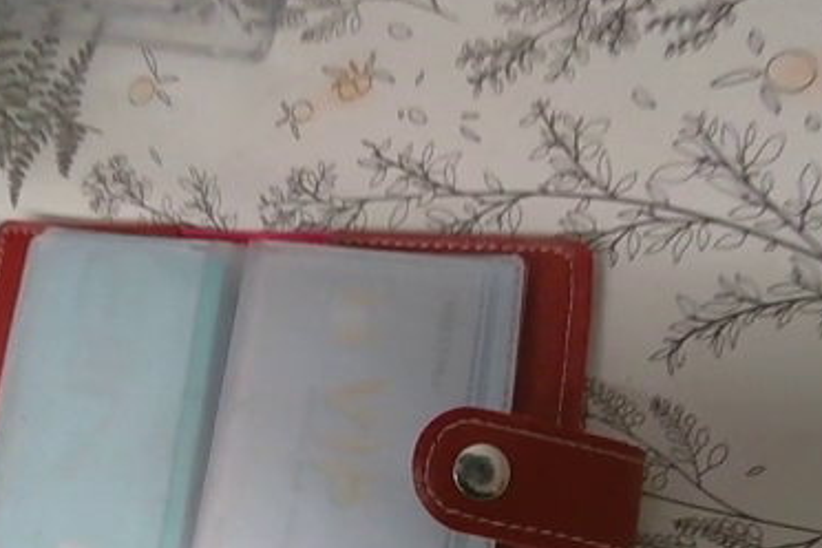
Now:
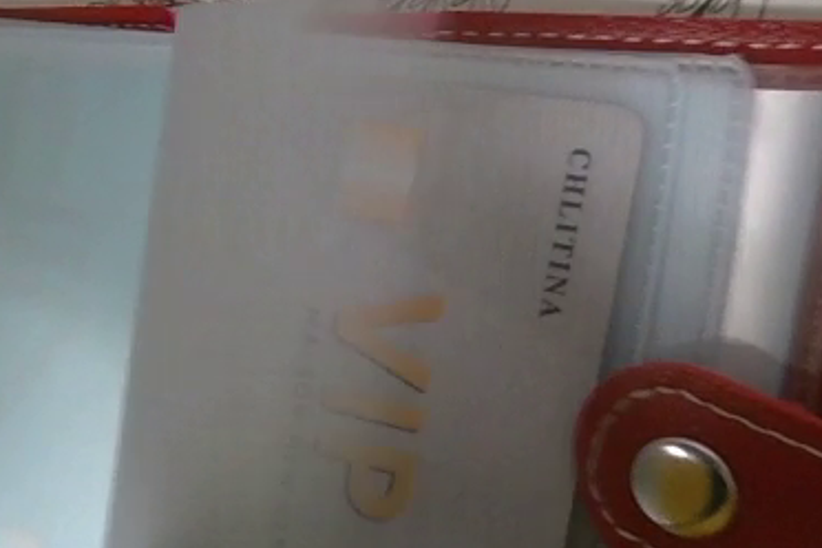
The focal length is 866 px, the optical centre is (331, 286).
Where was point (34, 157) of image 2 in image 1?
[91, 313]
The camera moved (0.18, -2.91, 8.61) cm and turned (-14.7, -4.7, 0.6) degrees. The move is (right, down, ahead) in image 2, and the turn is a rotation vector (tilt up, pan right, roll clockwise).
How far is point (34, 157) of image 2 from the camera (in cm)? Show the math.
Match in image 1: (91, 313)
Lens distortion: small
Corrected for the turn = (91, 313) rotated by (14.7, 4.7, -0.6) degrees = (160, 91)
Parallax in x = 160 − 34 = 126 px
Pixels from centre = 160 − 331 = -171 px
Depth = (focal length × move right − pixels from centre × move ahead) ÷ parallax = (866 × 0.18 − (-171) × 8.61) ÷ 126 = (155.88 − (-1472.31)) ÷ 126 = 1628.19 ÷ 126 = 12.9 cm
